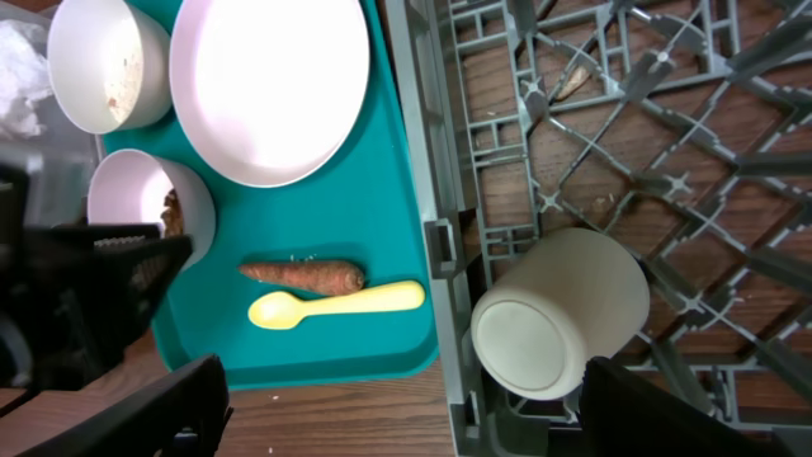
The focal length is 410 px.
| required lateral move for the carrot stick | Left |
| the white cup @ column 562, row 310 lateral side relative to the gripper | Right |
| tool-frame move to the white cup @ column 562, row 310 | Right 0.067 m; down 0.032 m; forward 0.071 m |
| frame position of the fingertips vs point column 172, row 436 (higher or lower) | Higher |
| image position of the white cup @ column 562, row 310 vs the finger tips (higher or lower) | Higher |
